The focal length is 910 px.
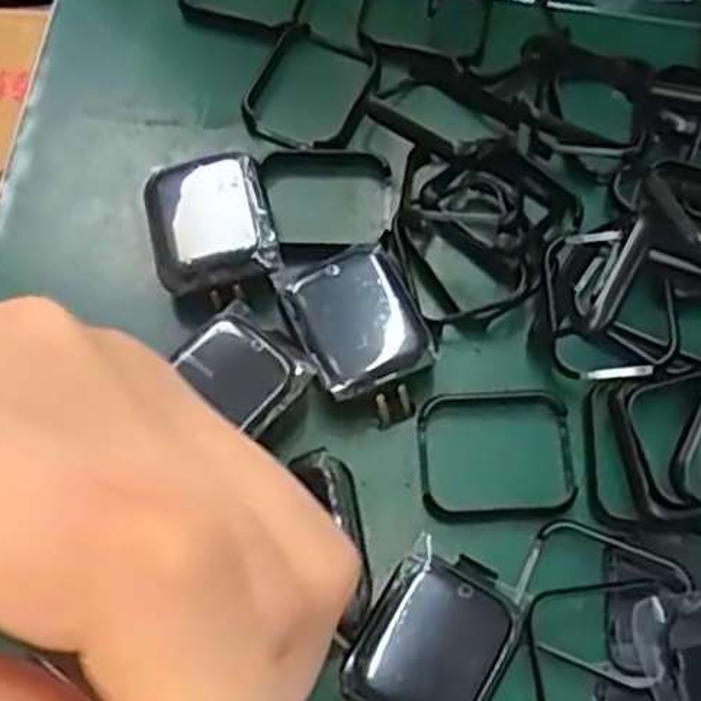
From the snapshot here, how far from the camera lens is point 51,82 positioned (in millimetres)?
386

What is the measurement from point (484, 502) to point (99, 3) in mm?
252

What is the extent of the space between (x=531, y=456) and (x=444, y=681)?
70 mm

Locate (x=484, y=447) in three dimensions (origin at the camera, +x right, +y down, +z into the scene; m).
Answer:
(0.039, 0.028, 0.262)

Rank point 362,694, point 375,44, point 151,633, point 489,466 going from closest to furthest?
point 151,633 → point 362,694 → point 489,466 → point 375,44

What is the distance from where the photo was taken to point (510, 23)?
1.081ft

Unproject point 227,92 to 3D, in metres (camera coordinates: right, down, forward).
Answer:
(-0.050, -0.105, 0.376)

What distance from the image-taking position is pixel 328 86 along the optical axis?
1.078ft

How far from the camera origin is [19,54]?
75.7 centimetres

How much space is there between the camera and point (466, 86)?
307 millimetres

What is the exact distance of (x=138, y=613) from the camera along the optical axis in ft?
0.276

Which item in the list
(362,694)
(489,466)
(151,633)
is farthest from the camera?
(489,466)

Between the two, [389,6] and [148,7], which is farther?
[148,7]

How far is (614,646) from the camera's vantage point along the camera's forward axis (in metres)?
0.237

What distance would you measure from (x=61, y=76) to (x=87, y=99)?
13 mm

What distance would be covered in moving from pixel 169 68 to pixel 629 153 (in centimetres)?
19.2

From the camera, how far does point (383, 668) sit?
0.739 ft

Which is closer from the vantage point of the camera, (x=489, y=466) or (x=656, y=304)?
(x=489, y=466)

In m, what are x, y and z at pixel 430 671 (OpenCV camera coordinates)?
(0.020, 0.080, 0.224)

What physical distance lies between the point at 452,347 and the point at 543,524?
0.063 meters

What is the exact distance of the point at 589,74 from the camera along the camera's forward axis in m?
0.308

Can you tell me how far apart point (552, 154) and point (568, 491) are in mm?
109

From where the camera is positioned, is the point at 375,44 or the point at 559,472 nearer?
the point at 559,472
